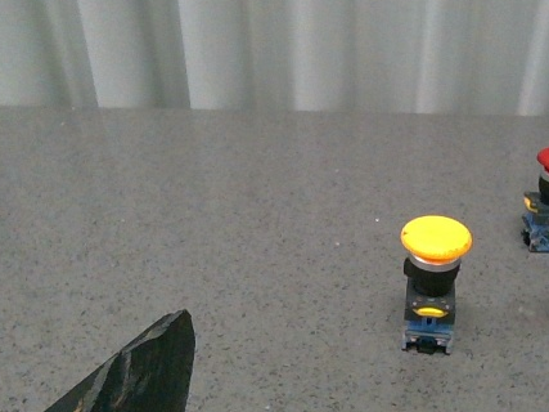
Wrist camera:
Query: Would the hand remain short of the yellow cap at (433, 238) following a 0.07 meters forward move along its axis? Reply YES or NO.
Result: YES
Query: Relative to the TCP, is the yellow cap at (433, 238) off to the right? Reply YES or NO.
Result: YES
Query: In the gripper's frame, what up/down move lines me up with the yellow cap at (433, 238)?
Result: 0.085 meters down
